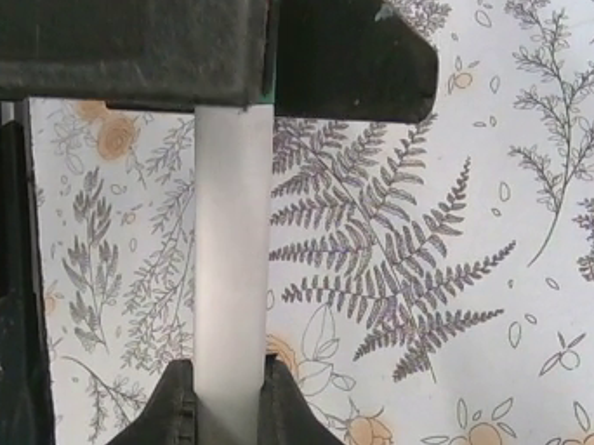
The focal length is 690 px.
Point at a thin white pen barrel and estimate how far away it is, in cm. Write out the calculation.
Location: (231, 134)
Edges: (194, 330), (264, 333)
Apparent size = √((264 − 194)² + (333 − 330)²) = 70 px
Real size ≈ 1.2 cm
Depth = focal length × real size ÷ apparent size = 690 × 1.2 ÷ 70 = 11.8 cm
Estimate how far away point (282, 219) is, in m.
0.321
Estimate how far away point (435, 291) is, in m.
0.275
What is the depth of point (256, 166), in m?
0.112
